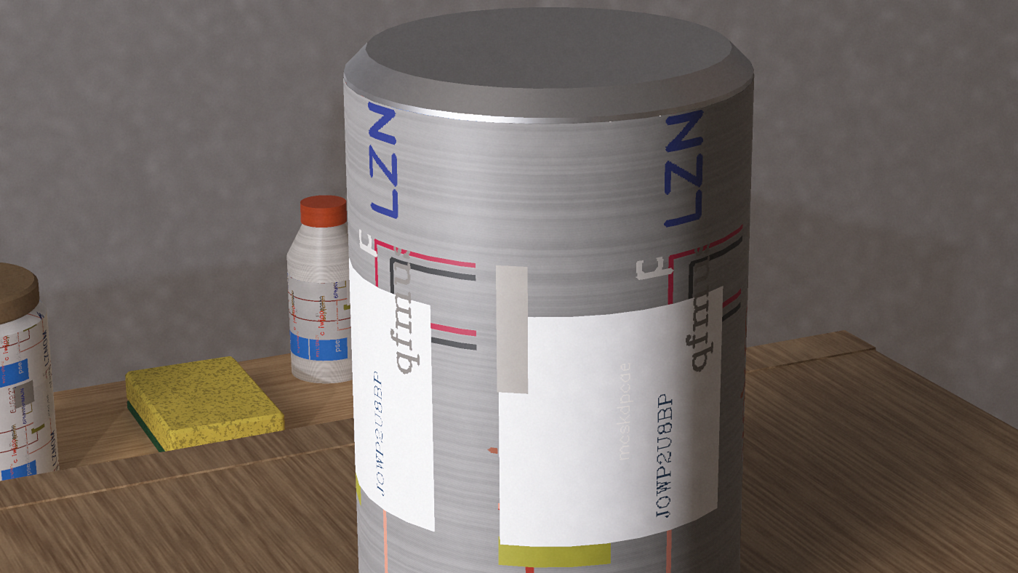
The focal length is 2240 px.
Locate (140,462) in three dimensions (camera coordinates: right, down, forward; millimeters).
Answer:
(-82, 39, 502)

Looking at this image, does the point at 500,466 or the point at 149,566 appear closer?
the point at 500,466

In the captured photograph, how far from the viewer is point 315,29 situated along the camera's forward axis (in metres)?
2.705

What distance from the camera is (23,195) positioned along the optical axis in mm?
2610

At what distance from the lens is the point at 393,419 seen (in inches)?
15.84

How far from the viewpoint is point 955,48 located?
3.122m

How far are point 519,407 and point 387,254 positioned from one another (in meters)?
0.035

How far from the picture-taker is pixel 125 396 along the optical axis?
145.2cm

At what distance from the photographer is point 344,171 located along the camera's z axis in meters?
2.777

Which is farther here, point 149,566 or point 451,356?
point 149,566

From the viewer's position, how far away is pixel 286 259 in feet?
9.112

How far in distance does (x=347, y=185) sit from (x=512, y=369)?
49 mm

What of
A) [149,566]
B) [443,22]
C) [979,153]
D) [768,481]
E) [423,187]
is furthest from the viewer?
[979,153]

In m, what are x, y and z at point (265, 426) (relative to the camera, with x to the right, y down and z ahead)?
(-0.147, 0.085, 1.352)

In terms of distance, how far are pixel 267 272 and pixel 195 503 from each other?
2.302 meters

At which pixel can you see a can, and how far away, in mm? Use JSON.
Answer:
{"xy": [549, 292], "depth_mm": 380}

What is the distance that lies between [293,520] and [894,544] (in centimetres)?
12.6

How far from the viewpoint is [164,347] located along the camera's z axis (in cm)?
274.2
